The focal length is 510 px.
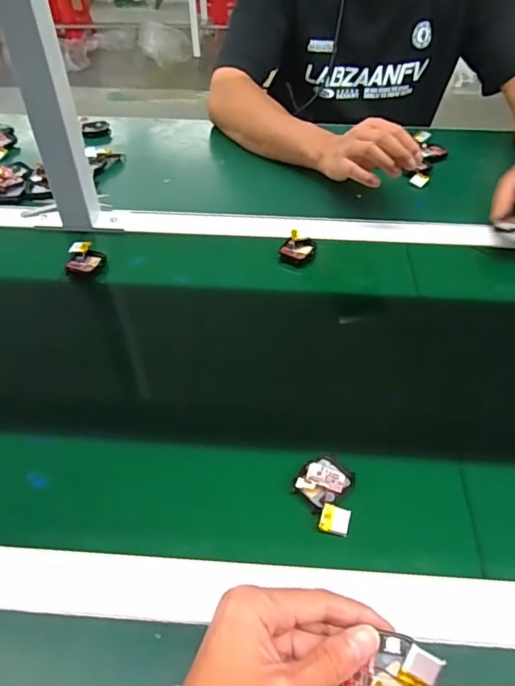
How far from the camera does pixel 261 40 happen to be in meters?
0.811

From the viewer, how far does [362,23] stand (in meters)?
0.832

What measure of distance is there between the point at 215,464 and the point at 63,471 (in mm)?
136

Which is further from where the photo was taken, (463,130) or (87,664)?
(463,130)

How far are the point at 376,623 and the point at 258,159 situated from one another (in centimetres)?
68.2

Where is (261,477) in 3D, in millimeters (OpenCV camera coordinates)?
(4, 130, 488)

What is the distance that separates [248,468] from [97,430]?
415 millimetres

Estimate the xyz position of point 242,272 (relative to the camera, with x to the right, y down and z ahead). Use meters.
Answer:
(-0.018, -0.085, 0.604)

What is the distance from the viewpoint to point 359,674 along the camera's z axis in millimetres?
281

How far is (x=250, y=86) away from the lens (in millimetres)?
759

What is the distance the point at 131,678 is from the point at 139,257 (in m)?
0.445

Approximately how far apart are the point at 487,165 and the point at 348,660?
0.771m

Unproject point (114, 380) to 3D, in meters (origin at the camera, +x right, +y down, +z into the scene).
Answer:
(-0.226, 0.060, 0.800)

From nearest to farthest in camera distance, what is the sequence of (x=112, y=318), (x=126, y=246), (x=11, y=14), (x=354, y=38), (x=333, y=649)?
(x=333, y=649) < (x=11, y=14) < (x=126, y=246) < (x=112, y=318) < (x=354, y=38)

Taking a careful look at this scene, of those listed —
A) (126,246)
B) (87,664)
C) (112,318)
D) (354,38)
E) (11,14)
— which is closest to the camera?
(87,664)

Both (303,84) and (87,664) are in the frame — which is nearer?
(87,664)

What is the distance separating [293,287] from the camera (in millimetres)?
598

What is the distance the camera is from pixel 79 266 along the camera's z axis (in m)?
0.579

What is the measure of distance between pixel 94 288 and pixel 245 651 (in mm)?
543

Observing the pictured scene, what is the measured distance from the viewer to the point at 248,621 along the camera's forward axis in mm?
275

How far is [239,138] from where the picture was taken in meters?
0.778

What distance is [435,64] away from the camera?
0.856 metres

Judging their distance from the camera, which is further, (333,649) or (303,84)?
(303,84)
